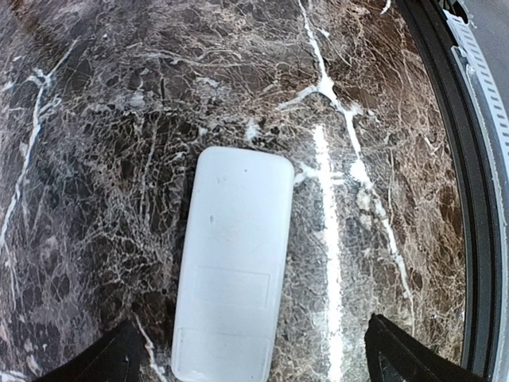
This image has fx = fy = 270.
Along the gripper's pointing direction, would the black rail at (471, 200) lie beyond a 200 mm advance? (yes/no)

No

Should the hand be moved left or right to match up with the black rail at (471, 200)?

I'd say right.

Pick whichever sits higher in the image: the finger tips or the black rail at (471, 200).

The black rail at (471, 200) is higher in the image.

